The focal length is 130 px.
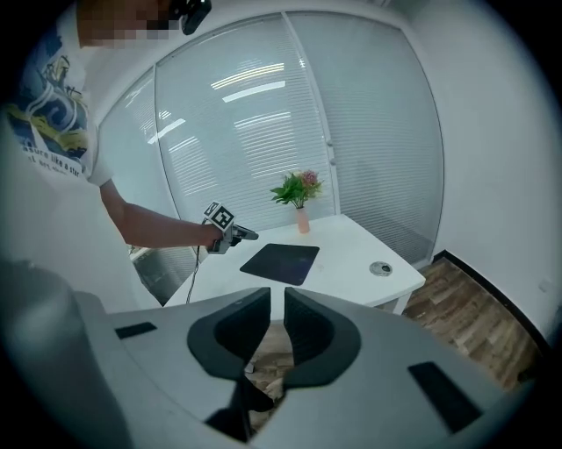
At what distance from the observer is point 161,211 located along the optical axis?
84.8 cm

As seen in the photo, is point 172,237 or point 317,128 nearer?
point 172,237

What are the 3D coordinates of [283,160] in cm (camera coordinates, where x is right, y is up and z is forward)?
(1.0, 36.8, 72.9)

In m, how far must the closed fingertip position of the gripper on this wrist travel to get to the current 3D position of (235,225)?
0.355

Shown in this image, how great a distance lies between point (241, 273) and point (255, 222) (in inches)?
16.93

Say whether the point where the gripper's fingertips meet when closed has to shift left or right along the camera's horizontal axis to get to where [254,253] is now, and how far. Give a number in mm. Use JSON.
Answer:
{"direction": "left", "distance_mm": 118}

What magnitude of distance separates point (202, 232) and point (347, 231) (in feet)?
1.956

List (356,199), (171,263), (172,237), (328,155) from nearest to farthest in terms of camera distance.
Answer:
(172,237) → (328,155) → (356,199) → (171,263)

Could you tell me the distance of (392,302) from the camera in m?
0.289

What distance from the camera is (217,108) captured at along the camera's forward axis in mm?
619

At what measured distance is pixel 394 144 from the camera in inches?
25.41

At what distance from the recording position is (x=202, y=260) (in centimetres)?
98.0

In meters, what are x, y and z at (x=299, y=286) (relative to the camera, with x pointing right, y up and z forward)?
(0.052, -0.179, 0.354)

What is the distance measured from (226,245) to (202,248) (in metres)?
0.691

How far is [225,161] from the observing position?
73.4 centimetres

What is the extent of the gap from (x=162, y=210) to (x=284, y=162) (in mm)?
1005

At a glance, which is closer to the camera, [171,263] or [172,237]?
[172,237]

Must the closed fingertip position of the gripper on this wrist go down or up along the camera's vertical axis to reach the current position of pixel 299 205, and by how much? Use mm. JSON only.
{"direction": "up", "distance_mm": 139}

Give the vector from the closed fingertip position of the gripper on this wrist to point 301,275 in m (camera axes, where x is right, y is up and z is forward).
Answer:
(0.069, -0.110, 0.285)

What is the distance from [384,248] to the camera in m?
0.401

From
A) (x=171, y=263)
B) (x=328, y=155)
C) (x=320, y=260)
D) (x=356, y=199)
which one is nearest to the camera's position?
(x=320, y=260)

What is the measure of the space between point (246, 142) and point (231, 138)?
0.099 meters

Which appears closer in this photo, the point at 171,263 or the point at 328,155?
the point at 328,155

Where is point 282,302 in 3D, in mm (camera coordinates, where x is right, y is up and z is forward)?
(2, -207, 318)

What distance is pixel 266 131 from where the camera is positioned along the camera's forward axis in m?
0.674

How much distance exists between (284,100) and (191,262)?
1.376 meters

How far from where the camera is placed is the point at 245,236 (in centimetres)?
45.4
